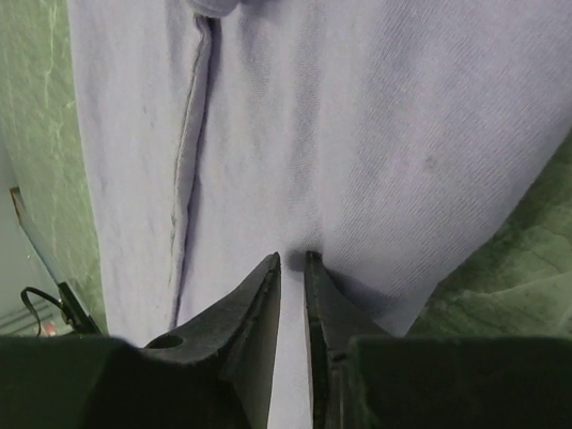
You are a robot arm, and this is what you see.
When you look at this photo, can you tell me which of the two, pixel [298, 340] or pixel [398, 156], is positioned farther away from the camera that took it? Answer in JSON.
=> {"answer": "pixel [298, 340]"}
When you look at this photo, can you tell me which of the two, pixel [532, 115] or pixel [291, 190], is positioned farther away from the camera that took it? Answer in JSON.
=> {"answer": "pixel [291, 190]"}
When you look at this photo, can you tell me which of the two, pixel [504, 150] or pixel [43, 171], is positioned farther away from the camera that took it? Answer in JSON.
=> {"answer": "pixel [43, 171]"}
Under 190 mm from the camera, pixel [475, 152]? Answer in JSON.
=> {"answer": true}
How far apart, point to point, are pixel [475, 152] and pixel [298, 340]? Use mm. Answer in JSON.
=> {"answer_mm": 117}
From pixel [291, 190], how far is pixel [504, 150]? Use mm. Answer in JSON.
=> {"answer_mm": 73}
